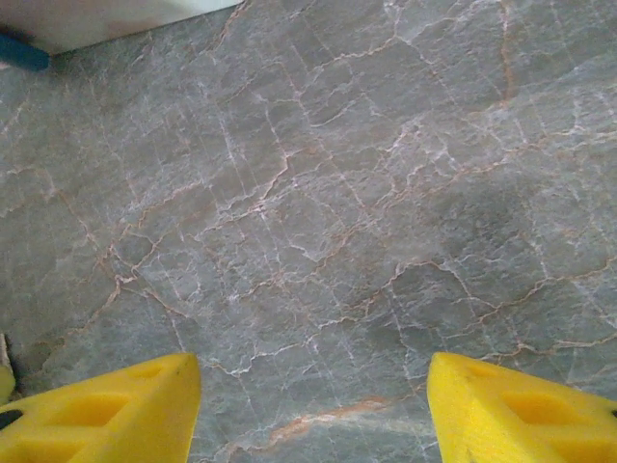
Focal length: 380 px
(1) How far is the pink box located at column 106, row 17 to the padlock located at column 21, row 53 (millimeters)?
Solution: 46
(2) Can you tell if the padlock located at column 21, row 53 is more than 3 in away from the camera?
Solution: yes
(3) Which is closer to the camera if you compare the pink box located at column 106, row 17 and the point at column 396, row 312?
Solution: point at column 396, row 312
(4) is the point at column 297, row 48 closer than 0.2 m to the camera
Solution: yes
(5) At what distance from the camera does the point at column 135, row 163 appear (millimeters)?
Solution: 177
